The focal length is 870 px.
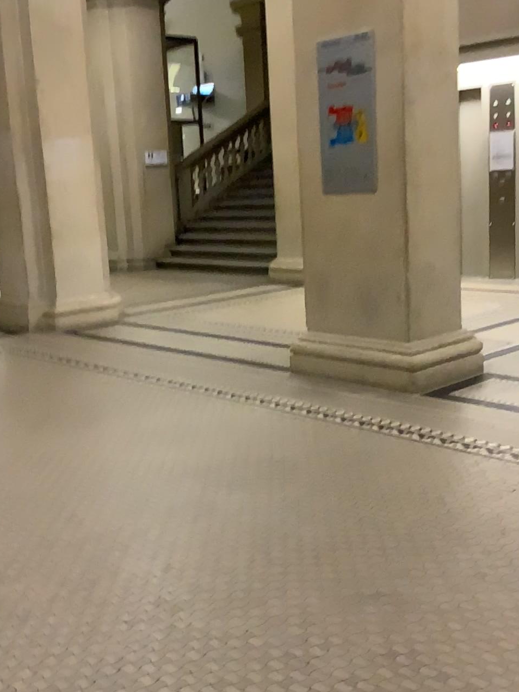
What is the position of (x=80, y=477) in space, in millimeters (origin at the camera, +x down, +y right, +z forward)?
(562, -763, 3742)

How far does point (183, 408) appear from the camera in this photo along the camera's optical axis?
4732mm

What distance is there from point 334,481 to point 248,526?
21.4 inches

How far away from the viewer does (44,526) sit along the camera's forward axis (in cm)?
324

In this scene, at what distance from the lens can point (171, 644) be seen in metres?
2.39

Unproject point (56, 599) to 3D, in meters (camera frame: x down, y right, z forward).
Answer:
(0.77, -0.62, 2.67)

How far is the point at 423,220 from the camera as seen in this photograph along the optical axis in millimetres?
4857

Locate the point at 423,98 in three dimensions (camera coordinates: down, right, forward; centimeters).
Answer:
(-139, 92, 482)

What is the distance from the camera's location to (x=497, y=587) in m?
2.62

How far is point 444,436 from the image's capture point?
409cm

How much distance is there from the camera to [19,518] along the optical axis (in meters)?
3.33

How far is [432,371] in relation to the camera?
4.94 metres

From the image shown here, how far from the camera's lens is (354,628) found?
7.98 ft
